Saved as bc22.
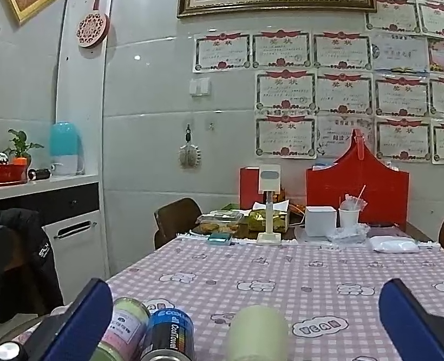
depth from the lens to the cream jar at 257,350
1.1 ft
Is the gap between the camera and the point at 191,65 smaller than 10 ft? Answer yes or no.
yes
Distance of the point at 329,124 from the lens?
4.7 ft
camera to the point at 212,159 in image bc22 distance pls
5.2 ft
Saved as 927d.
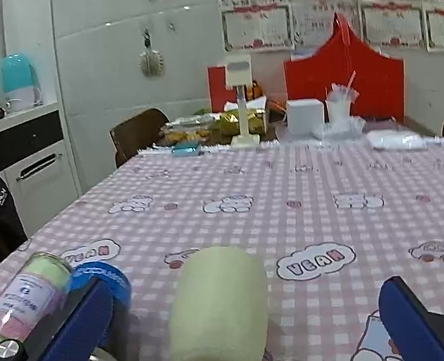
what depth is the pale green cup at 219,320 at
0.7 ft
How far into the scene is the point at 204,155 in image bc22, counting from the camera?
5.2 ft
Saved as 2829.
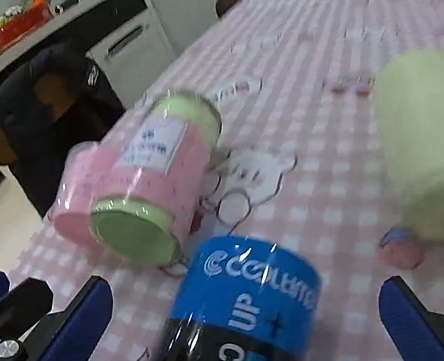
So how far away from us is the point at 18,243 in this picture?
5.3 ft
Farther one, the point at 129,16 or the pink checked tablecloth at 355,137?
the point at 129,16
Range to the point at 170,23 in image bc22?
5.2 ft
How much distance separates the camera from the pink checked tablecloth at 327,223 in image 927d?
1.4 ft
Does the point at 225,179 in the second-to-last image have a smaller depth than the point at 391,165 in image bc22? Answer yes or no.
yes
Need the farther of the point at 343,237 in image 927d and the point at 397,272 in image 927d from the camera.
the point at 343,237 in image 927d
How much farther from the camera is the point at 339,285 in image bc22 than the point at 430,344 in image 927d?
1.9 ft
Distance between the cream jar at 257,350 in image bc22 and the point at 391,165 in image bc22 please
4.2 ft
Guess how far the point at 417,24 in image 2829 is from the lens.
1.2 ft
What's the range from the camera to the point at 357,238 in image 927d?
1.3 ft
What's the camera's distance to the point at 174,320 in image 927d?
0.7 ft
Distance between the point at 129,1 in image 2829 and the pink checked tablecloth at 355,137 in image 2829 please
4.6 ft
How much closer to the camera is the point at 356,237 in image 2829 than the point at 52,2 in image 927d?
3.7 ft
